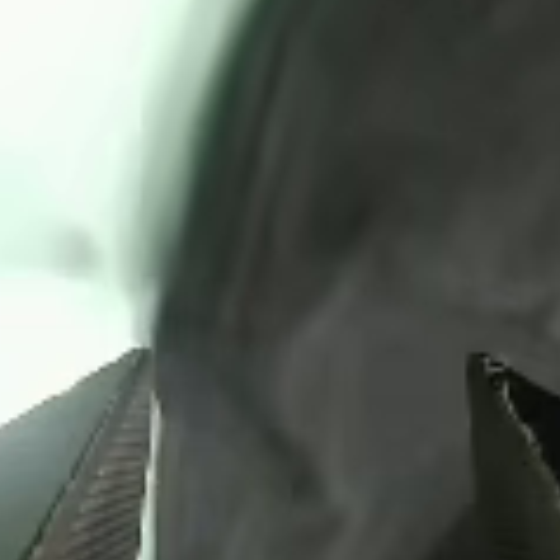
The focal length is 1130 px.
Measured in 3D, the distance from the point at 7,167 to the point at 72,251 is 2.1 cm.
Measured in 3D, the distance from the point at 25,21 to the point at 7,44 is 0.4 cm.
Looking through the camera, the point at 72,251 is about 17.2 cm away.
Relative to the camera, the point at 7,44 sits at a depth of 14.4 cm.
